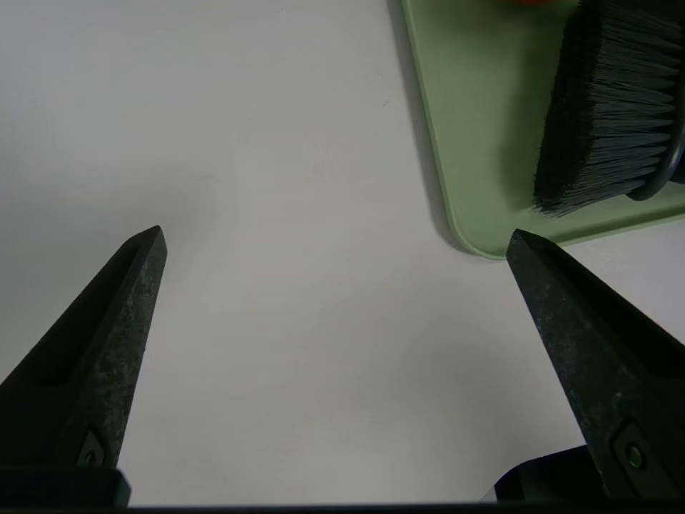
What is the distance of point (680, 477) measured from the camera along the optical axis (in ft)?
0.236

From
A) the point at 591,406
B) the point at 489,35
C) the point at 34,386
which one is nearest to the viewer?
the point at 34,386

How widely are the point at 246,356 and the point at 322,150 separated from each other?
143 mm

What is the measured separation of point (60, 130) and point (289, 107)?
0.145m

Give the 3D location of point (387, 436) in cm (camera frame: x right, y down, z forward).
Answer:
(2.9, 11.9, 30.8)

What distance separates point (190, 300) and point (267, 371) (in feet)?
0.221

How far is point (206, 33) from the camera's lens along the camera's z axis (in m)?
0.289

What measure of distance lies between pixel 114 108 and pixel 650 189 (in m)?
0.337

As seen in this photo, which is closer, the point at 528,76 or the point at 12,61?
the point at 12,61

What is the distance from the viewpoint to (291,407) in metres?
0.297

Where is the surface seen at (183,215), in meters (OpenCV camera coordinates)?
(-0.102, -0.026, 0.286)

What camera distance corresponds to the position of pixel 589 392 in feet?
0.315

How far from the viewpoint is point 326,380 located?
301 mm

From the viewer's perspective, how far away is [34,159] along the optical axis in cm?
27.1

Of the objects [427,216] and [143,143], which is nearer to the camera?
[143,143]

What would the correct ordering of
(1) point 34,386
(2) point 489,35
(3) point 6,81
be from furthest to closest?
(2) point 489,35, (3) point 6,81, (1) point 34,386

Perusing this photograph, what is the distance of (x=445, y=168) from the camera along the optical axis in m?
0.310

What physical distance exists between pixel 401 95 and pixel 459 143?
5.1 centimetres

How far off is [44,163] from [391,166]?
0.221 meters

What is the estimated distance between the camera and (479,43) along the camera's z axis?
31.8 cm

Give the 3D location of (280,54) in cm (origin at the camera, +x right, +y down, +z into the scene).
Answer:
(-4.1, -13.2, 29.7)

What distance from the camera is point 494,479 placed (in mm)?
321

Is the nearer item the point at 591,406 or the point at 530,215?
the point at 591,406
